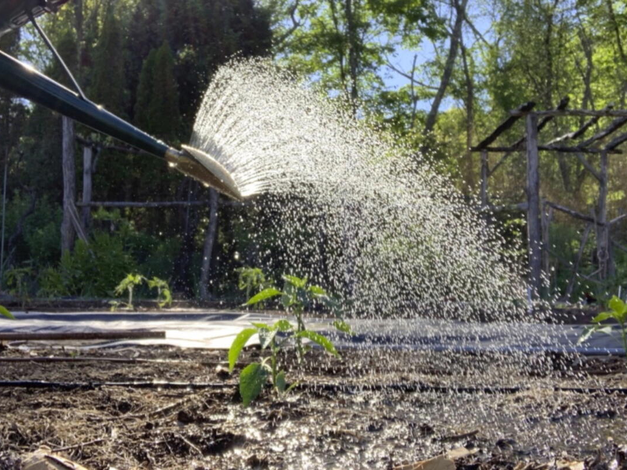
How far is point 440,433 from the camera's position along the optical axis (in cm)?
204

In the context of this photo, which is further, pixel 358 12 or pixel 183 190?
pixel 358 12

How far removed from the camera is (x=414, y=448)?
1.91m

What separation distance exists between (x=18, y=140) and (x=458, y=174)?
820 cm

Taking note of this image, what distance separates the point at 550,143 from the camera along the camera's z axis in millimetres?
9509

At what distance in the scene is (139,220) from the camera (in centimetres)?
1157

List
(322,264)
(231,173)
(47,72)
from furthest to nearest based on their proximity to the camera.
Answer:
(47,72) > (322,264) > (231,173)

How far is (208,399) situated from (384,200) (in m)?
5.67

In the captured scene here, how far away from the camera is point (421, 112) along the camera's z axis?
15905mm

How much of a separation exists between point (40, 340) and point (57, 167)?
28.7 ft

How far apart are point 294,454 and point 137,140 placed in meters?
1.19

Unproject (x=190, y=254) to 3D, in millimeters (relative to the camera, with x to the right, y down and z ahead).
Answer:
(-1768, 275, 10513)

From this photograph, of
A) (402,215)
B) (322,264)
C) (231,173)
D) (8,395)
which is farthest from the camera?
(322,264)

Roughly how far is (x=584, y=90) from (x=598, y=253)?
9.74 metres

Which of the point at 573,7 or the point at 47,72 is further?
the point at 573,7

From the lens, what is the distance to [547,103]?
15.6 m

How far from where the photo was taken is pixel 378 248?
27.7ft

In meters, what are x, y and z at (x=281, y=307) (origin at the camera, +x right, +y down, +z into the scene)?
(-0.32, 0.72, 7.30)

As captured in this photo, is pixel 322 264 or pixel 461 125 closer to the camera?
pixel 322 264

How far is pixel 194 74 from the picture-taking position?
10997 millimetres

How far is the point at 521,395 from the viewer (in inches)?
102

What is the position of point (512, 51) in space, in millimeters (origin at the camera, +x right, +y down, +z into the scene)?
(4230, -3897, 15700)

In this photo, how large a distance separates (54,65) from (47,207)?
7.85ft
